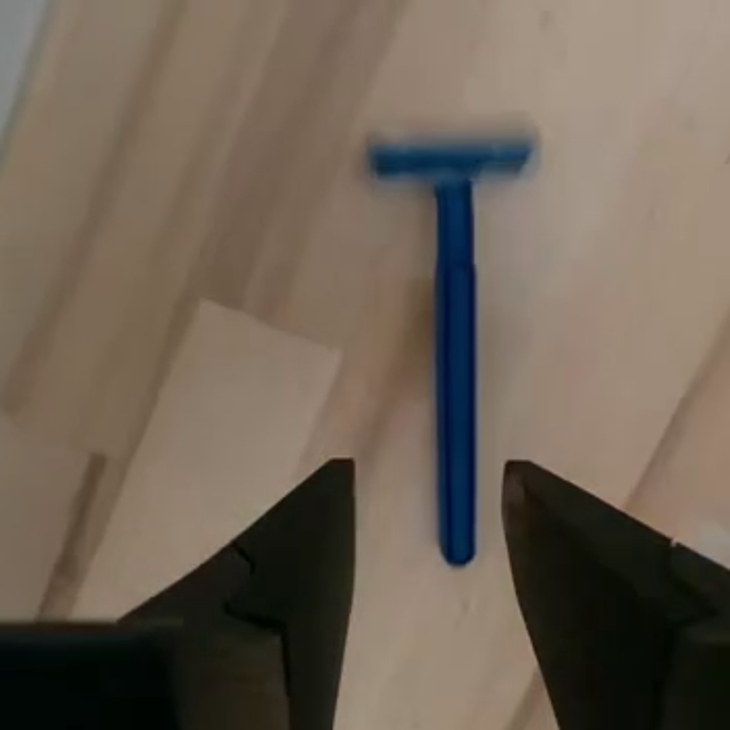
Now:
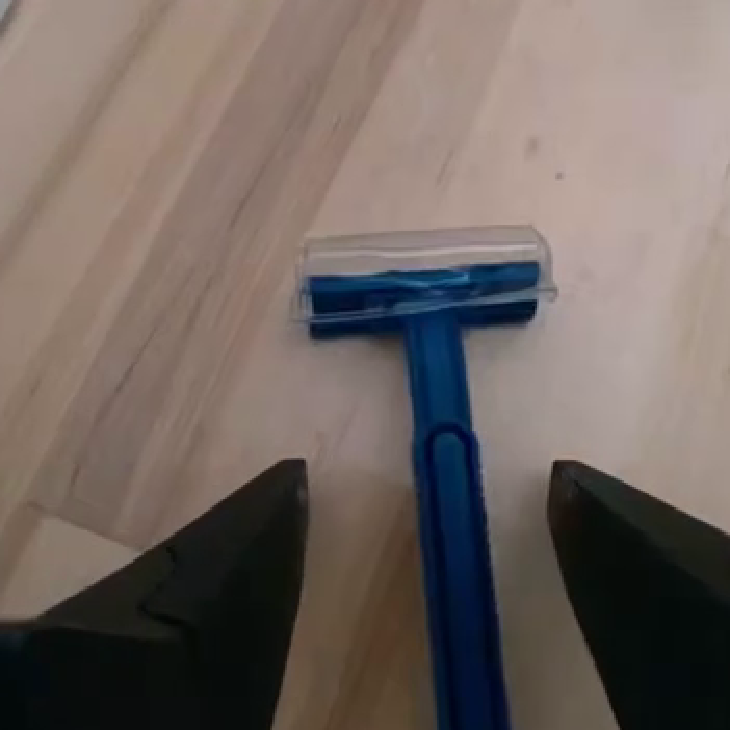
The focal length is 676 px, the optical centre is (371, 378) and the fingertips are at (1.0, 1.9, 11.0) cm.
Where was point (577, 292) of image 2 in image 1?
[561, 146]
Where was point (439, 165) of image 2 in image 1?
[474, 22]
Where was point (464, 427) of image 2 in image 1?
[469, 263]
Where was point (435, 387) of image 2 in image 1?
[453, 234]
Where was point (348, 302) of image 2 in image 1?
[401, 167]
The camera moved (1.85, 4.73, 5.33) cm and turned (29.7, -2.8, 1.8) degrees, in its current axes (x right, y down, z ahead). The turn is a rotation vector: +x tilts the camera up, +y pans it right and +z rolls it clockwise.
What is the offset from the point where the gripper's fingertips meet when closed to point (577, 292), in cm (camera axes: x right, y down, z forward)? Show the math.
Same point in image 1: (561, 146)
Lens distortion: small
Without the rotation = (561, 146) rotated by (-29.7, 2.8, -1.8) degrees = (588, 499)
Shift in y = 499 - 292 = 207 px
Pixels from centre = 499 - 378 = 121 px
Depth = (focal length · move down - pixels from centre · move ahead) / shift = (676 · 4.73 - 121 · 5.33) / 207 = (3197.48 - 644.93) / 207 = 2552.55 / 207 = 12.3 cm
Right of the camera = (x - centre x) · depth / focal length = (577 - 371) · 12.3 / 676 = 3.7 cm
Down from the camera = (y - centre y) · depth / focal length = (292 - 378) · 12.3 / 676 = -1.6 cm
From the fingertips = (right, down, depth) - fingertips = (3.7, -1.6, 12.3) - (1.0, 1.9, 11.0) = (2.7, -3.5, 1.3) cm
Between the fingers? no
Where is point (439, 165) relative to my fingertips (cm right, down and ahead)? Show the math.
Same point in image 1: (474, 22)
Lens distortion: small
Without the rotation = (474, 22) rotated by (-29.7, 2.8, -1.8) degrees = (490, 397)
Shift in y = 397 - 165 = 232 px
Pixels from centre = 397 - 378 = 19 px
Depth = (focal length · move down - pixels from centre · move ahead) / shift = (676 · 4.73 - 19 · 5.33) / 232 = (3197.48 - 101.27) / 232 = 3096.21 / 232 = 13.3 cm
Right of the camera = (x - centre x) · depth / focal length = (439 - 371) · 13.3 / 676 = 1.3 cm
Down from the camera = (y - centre y) · depth / focal length = (165 - 378) · 13.3 / 676 = -4.2 cm
From the fingertips = (right, down, depth) - fingertips = (1.3, -4.2, 13.3) - (1.0, 1.9, 11.0) = (0.3, -6.1, 2.3) cm
Between the fingers? no
